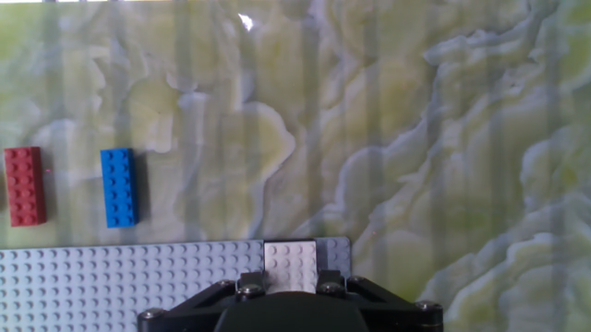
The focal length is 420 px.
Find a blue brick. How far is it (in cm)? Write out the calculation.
Position in the image: (117, 164)
Opposite edges: (116, 148), (123, 226)
Size in pixels = √((123 − 116)² + (226 − 148)²) = 78 px
Real size ≈ 4.7 cm
Depth = focal length × real size ÷ size in pixels = 420 × 4.7 ÷ 78 = 25.3 cm
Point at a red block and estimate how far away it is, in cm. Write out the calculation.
Position in the image: (21, 157)
Opposite edges: (21, 148), (29, 225)
Size in pixels = √((29 − 21)² + (225 − 148)²) = 77 px
Real size ≈ 4.6 cm
Depth = focal length × real size ÷ size in pixels = 420 × 4.6 ÷ 77 = 25.1 cm
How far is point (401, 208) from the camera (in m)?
0.272
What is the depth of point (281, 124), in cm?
26.7
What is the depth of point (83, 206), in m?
0.262
